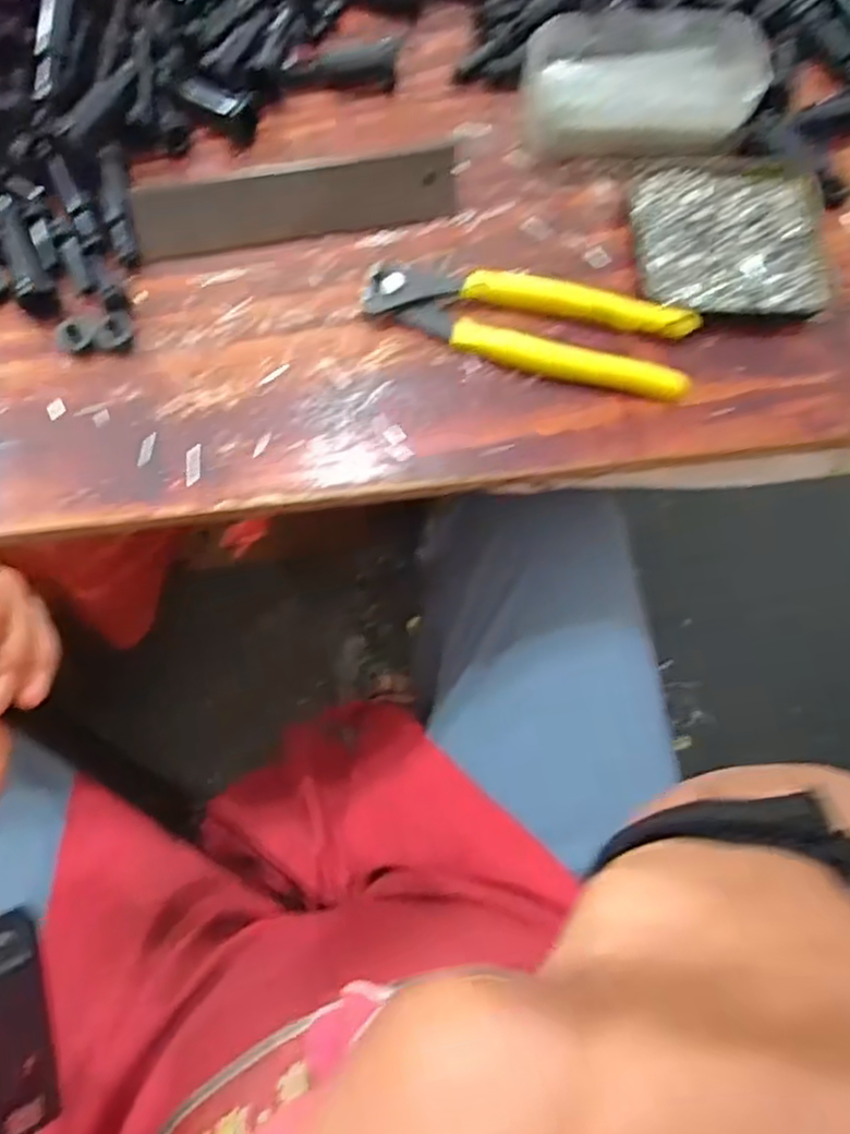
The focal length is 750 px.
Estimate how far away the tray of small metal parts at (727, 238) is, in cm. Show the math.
Edges: (633, 239), (823, 239)
True span across the view ~ 10.2 cm
Span in the image = 823 - 633 = 190 px
Distance from the camera = focal length * true span / span in the image = 750 * 10.2 / 190 = 40.3 cm
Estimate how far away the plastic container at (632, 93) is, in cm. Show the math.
Edges: (520, 86), (774, 80)
True span across the view ~ 14.2 cm
Span in the image = sqrt((774 - 520)**2 + (86 - 80)**2) = 254 px
Distance from the camera = focal length * true span / span in the image = 750 * 14.2 / 254 = 41.9 cm
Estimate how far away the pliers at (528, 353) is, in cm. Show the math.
Edges: (363, 306), (689, 379)
True span across the view ~ 17.3 cm
Span in the image = sqrt((689 - 363)**2 + (379 - 306)**2) = 334 px
Distance from the camera = focal length * true span / span in the image = 750 * 17.3 / 334 = 38.8 cm
